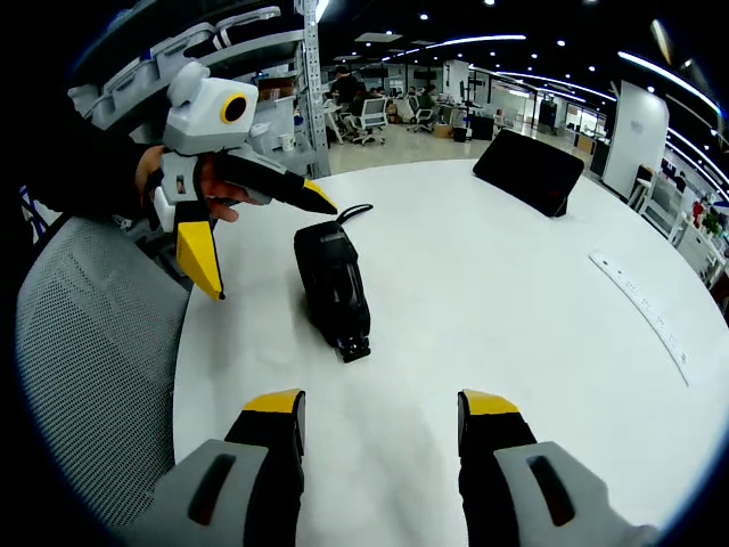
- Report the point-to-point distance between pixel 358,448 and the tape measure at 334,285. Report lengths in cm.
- Approx. 12.1 centimeters
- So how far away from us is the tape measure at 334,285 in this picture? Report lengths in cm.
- Approx. 17.5 centimeters
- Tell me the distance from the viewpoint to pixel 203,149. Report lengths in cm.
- Approx. 14.6 centimeters
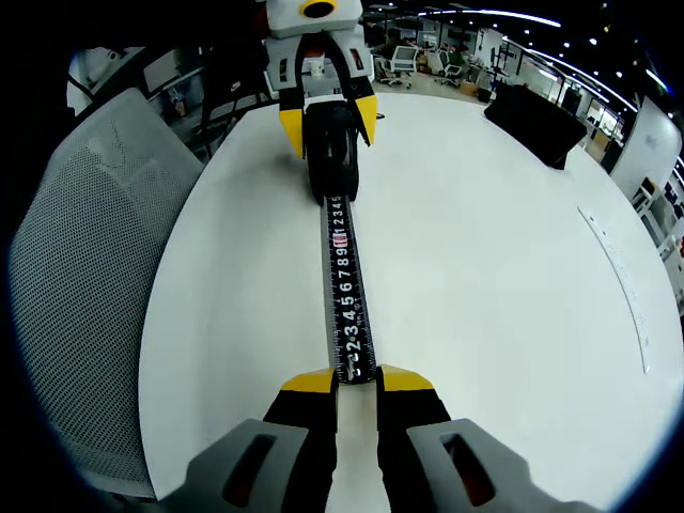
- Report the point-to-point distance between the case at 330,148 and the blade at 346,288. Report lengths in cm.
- Approx. 11.3 centimeters
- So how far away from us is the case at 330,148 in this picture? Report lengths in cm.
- Approx. 16.9 centimeters
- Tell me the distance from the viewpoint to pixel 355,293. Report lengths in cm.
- Approx. 14.8 centimeters
